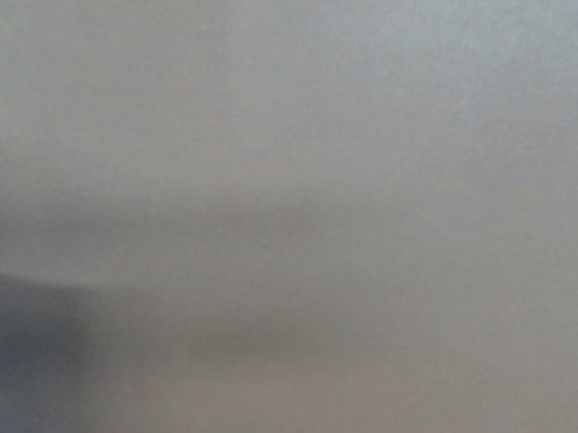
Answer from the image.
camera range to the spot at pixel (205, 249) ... 66 centimeters
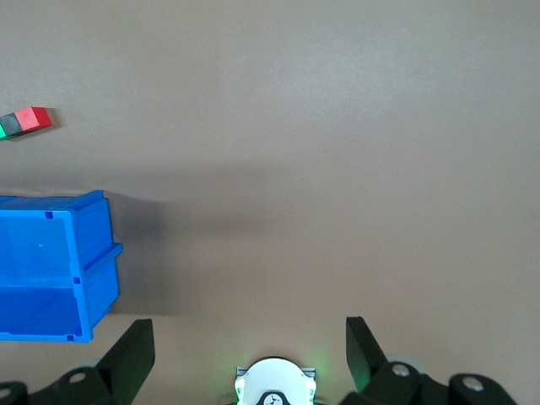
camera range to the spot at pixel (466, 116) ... 59 centimeters
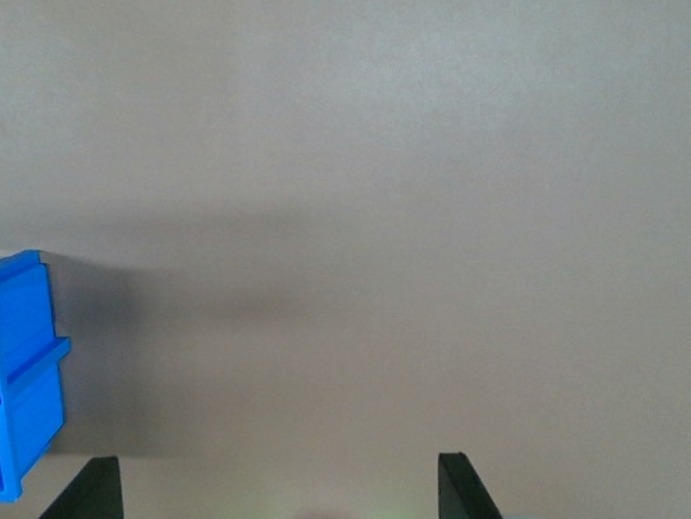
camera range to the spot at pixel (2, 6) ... 58 centimeters
